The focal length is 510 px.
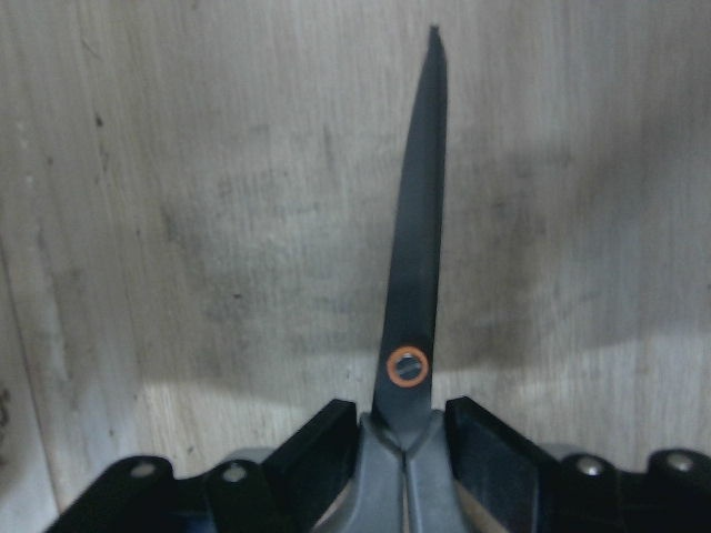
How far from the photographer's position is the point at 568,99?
14.4cm

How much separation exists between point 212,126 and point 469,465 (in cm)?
11.1

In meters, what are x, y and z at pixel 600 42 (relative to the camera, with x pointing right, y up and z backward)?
(0.066, 0.062, -0.142)

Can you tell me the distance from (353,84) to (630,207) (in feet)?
0.287

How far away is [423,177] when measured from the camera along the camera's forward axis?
0.131 meters

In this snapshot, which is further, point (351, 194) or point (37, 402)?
point (351, 194)

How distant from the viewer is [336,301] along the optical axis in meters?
0.152

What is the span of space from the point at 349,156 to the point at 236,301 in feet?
0.174

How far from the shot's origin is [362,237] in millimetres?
149

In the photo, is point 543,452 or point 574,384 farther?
point 574,384

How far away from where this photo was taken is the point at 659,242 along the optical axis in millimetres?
152

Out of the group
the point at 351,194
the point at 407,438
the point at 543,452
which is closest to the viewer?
the point at 543,452

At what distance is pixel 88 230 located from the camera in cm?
13.1

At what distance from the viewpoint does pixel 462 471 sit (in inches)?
5.00

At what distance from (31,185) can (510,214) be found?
121mm

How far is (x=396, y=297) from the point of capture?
0.129 m

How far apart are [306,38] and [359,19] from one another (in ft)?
0.051

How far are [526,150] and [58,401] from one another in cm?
13.6

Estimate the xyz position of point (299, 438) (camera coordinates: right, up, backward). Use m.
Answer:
(-0.013, -0.038, -0.113)

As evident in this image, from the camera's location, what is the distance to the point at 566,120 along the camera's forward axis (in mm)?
145

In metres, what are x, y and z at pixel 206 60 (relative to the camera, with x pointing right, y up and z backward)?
(-0.042, 0.056, -0.140)

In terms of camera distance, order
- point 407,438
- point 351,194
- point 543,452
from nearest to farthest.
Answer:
1. point 543,452
2. point 407,438
3. point 351,194

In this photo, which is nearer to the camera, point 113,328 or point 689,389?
point 113,328
